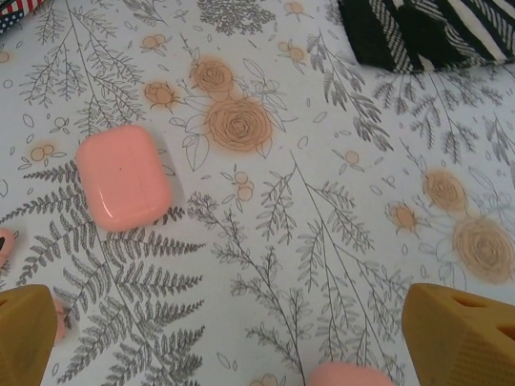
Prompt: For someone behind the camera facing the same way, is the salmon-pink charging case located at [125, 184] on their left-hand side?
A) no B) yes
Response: B

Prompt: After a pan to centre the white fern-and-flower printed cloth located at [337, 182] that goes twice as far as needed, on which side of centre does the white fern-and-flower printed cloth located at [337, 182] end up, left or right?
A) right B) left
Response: B

